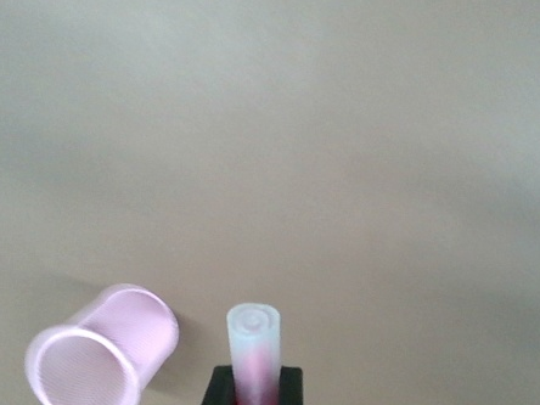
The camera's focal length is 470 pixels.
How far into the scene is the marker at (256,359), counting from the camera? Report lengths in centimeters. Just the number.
13.6
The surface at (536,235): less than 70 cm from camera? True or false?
True
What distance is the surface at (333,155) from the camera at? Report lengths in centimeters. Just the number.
40.0
